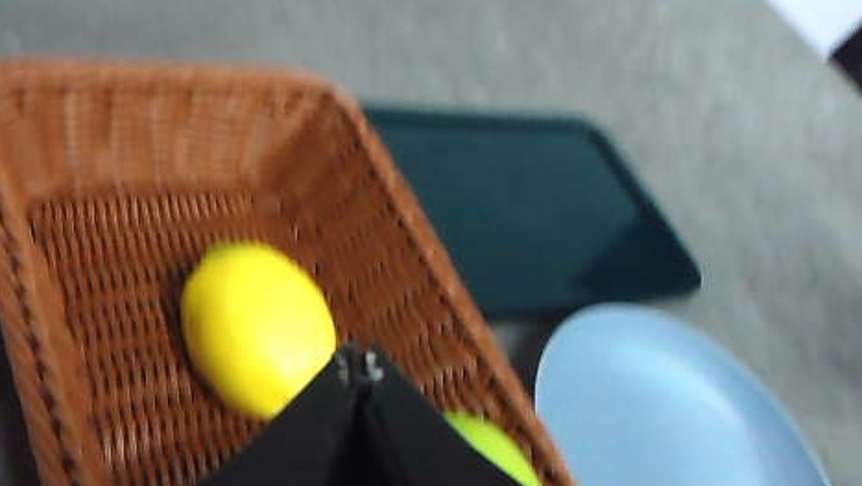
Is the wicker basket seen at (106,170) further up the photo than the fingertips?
yes

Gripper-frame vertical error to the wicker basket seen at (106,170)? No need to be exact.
down: 2 inches

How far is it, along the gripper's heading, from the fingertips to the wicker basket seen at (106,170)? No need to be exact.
10 inches

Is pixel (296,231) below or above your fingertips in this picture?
above

